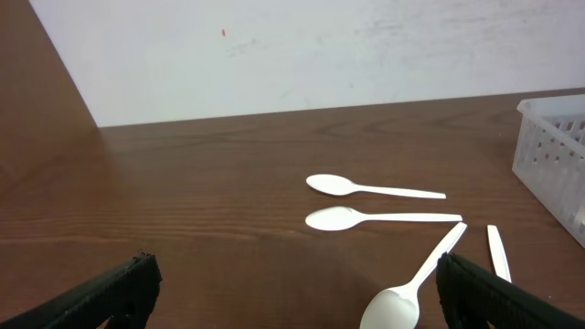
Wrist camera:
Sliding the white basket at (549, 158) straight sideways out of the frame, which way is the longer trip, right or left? left
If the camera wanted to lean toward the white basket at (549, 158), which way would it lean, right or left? right
